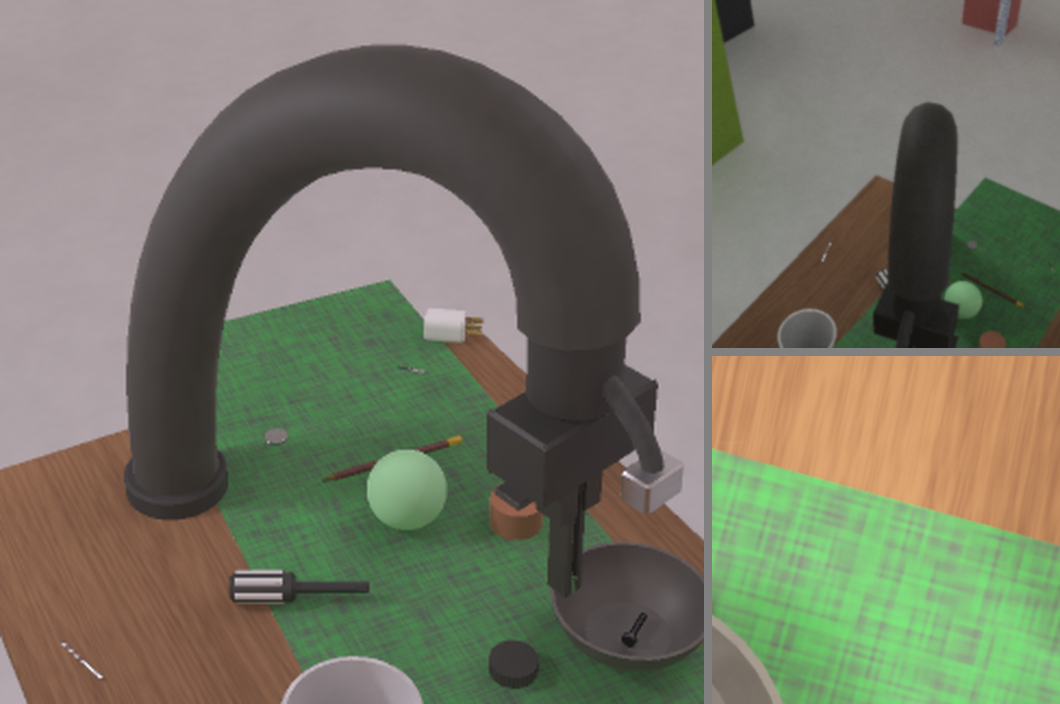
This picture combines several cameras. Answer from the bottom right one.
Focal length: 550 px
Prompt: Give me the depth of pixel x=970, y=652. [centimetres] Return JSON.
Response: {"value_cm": 22.3}

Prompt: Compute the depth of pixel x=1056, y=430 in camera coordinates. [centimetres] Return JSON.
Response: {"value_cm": 23.5}

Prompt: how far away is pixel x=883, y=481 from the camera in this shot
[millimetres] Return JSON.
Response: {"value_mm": 227}

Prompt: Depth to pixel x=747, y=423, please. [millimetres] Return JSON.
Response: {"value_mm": 225}

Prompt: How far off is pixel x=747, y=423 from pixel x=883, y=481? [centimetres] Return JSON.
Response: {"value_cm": 6.1}

